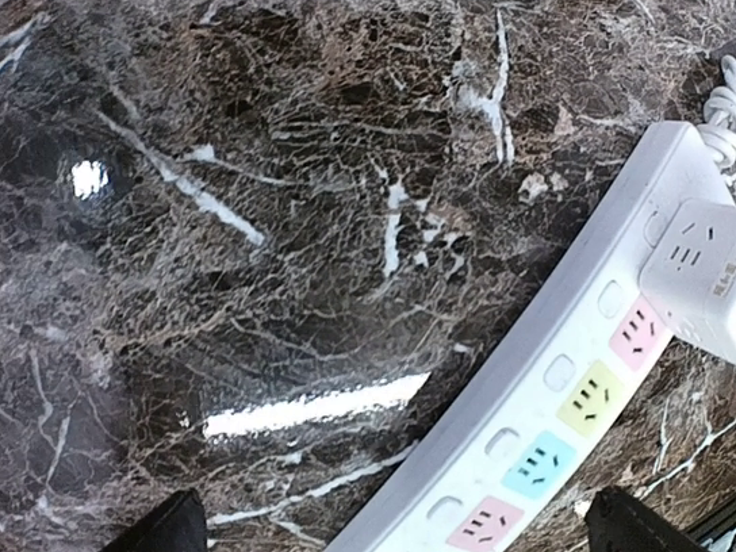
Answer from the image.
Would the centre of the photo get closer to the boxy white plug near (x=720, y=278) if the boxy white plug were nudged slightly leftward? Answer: yes
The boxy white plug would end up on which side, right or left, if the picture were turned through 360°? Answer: right
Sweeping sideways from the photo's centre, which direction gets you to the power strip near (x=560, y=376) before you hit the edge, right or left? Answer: right
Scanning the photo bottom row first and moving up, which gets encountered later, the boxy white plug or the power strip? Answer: the boxy white plug
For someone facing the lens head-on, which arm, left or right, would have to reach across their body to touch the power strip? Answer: right
